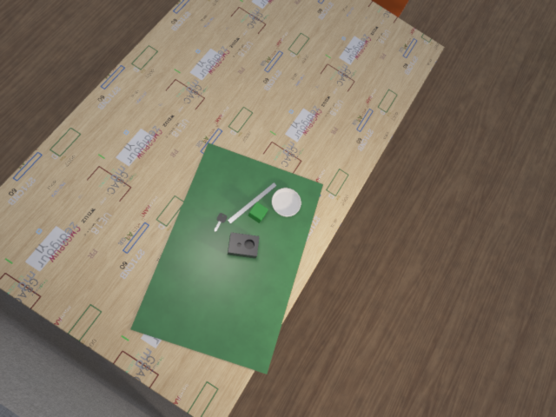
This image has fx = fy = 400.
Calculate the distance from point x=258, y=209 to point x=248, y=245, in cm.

10.9

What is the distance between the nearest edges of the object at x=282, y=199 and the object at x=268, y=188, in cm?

1.8

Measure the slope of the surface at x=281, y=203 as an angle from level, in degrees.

0

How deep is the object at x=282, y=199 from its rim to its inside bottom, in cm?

1.5

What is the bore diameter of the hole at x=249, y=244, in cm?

3.0

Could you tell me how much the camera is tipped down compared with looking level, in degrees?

71

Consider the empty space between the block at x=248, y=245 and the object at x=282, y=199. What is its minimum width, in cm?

9.8

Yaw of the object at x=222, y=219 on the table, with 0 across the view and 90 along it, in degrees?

65

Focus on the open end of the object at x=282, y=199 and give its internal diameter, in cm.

8.7

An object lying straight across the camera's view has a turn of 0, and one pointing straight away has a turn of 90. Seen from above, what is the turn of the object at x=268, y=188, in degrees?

43

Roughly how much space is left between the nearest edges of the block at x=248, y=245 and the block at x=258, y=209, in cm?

4.8

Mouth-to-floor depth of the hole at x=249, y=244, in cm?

2.7

